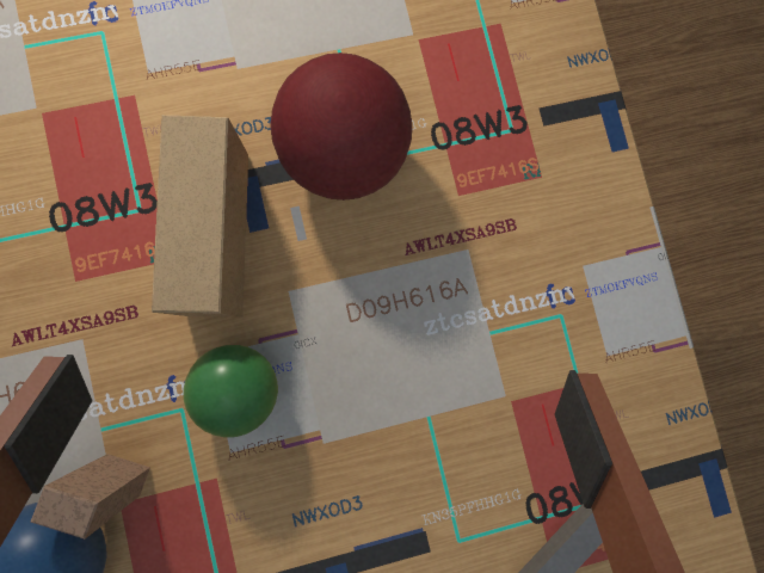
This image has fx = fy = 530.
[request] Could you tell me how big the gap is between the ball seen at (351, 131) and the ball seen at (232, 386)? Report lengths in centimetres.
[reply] about 7.9cm
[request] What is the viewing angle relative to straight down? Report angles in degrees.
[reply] about 6 deg
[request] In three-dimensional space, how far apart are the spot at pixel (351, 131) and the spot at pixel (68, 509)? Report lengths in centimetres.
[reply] about 18.7cm
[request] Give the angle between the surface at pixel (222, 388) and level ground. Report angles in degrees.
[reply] about 8 deg
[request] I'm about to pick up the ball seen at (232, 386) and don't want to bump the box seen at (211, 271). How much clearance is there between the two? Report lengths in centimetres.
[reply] about 1.4cm
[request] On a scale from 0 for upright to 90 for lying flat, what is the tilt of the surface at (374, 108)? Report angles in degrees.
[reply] about 66 deg
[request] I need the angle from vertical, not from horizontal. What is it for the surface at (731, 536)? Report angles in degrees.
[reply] about 90 deg
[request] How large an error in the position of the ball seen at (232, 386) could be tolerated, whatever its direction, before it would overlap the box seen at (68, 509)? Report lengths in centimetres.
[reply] about 3.7cm
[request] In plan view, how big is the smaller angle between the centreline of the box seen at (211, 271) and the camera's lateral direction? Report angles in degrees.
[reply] about 89 deg
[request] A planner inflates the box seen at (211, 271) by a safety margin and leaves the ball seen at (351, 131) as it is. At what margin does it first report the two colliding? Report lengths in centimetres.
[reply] about 1.6cm
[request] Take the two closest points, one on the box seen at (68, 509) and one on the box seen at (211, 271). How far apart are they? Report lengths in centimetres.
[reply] about 7.6cm
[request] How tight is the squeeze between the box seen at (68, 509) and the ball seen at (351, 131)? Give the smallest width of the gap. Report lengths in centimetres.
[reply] about 15.5cm
